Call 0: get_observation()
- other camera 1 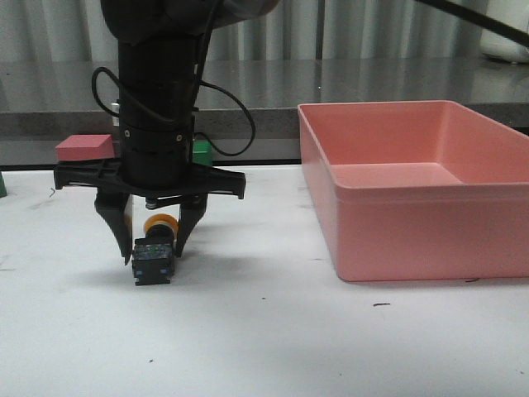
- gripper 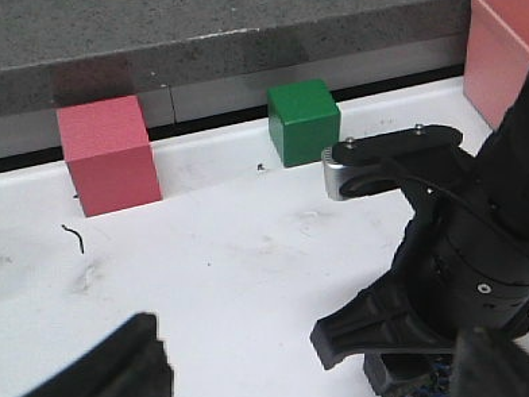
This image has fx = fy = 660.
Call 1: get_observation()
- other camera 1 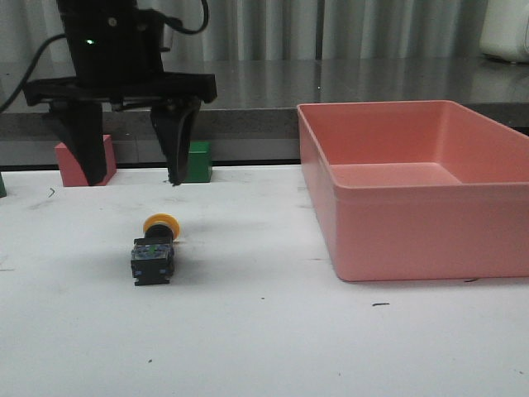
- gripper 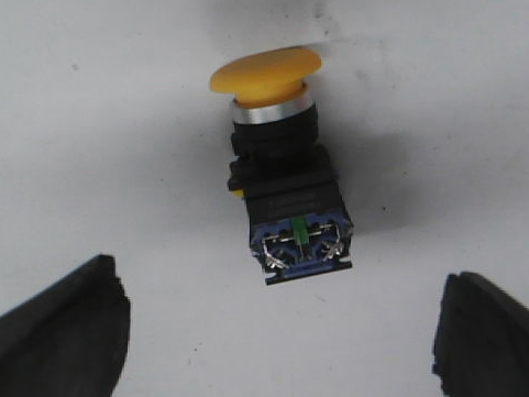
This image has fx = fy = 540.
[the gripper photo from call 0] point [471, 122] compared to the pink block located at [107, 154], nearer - The pink block located at [107, 154]
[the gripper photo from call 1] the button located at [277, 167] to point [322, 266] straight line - 4 cm
